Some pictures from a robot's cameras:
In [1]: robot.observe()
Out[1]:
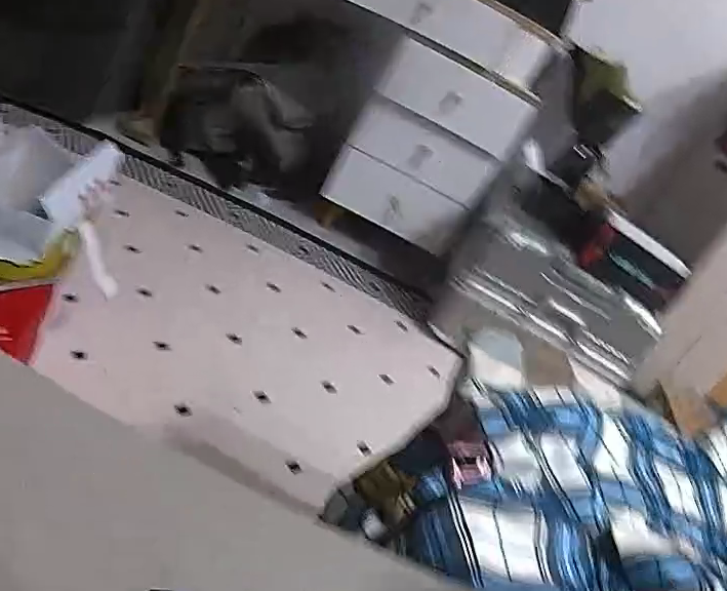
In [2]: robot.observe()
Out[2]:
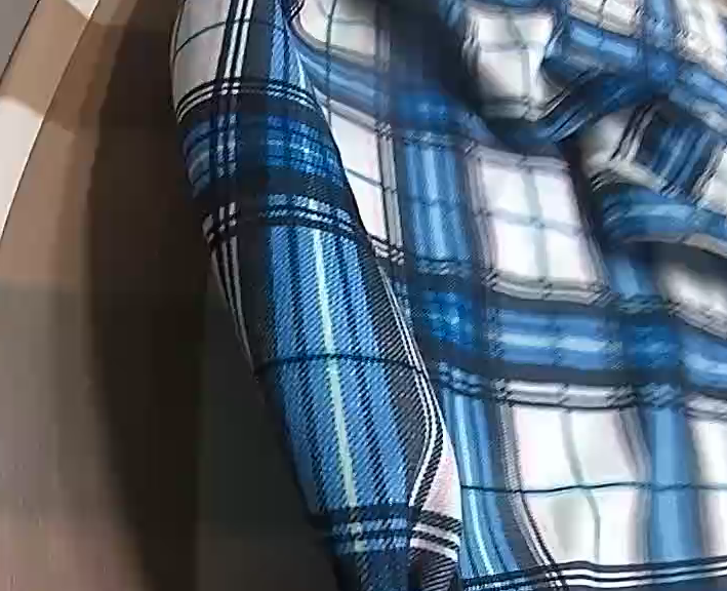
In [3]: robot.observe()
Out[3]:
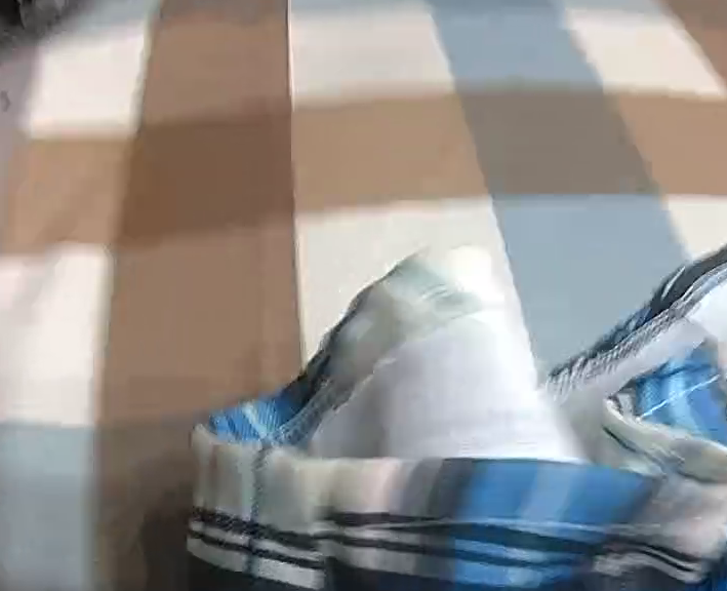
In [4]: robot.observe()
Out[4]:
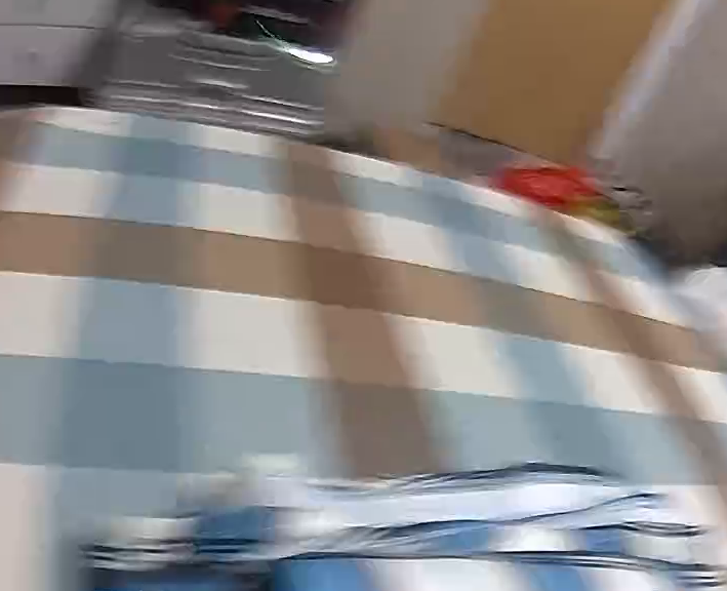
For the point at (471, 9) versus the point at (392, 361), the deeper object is the point at (471, 9).
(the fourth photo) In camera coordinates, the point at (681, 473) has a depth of thirty-five centimetres.
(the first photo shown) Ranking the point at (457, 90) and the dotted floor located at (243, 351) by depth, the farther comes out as the point at (457, 90).
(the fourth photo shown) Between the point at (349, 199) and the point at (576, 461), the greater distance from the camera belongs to the point at (349, 199).
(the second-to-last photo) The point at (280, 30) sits twenty-one centimetres from the camera.
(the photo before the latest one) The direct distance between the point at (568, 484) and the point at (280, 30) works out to eighteen centimetres.
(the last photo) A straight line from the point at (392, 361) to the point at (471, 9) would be one hundred twenty-three centimetres long.
